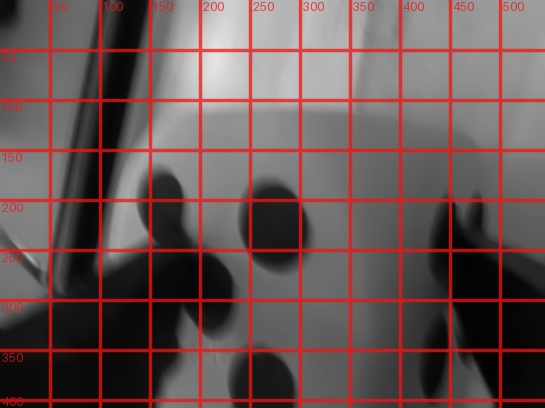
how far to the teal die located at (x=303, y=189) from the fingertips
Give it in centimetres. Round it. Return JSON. {"estimate_cm": 3}
